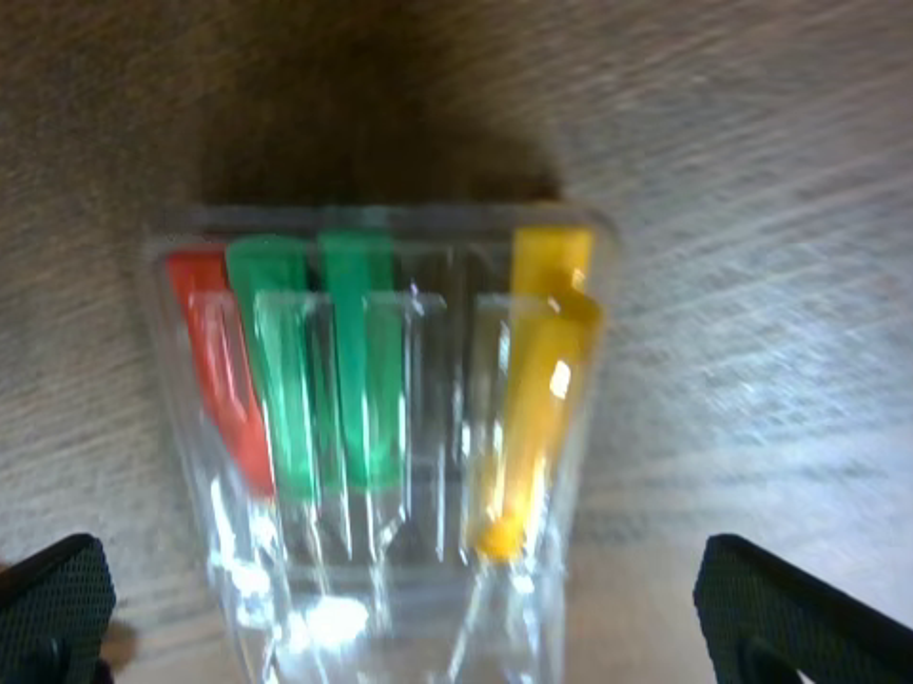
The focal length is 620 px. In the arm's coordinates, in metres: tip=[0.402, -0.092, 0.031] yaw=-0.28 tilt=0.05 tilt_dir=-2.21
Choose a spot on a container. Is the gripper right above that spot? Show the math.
Container: at (377, 333)
Spot straight below the gripper: (399, 438)
Offset right in the image: about -0.004 m
Offset up in the image: about 0.025 m
Image right, in the arm's axes = (cos(yaw), sin(yaw)) = (cos(-0.28), sin(-0.28)) = (0.961, -0.276)
Image up, in the arm's axes = (-sin(yaw), cos(yaw)) = (0.276, 0.961)
Move = offset right * image right + offset up * image up = -0.004 * (0.961, -0.276) + 0.025 * (0.276, 0.961) = (0.003, 0.025) m
Target = tip + move = (0.402, -0.092) + (0.003, 0.025) = (0.405, -0.067) m
Length of the move = sqrt(0.003^2 + 0.025^2) = 0.025 m
Lined up (within 0.02 m)? 0.025 >= 0.02, so no
